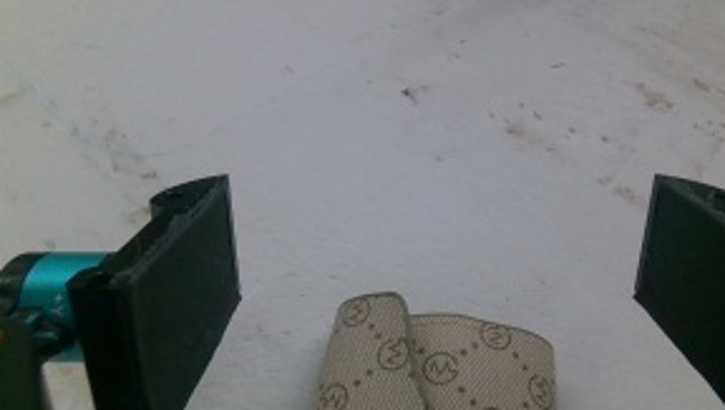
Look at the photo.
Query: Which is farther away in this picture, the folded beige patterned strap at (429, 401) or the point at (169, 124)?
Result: the point at (169, 124)
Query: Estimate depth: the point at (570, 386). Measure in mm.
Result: ~158mm
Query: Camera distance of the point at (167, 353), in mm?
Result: ~79mm
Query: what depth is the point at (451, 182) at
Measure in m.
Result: ~0.212m
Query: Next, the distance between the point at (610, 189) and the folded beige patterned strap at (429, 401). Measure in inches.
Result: ~5.2in
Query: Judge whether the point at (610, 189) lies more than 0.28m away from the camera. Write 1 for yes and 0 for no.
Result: 0
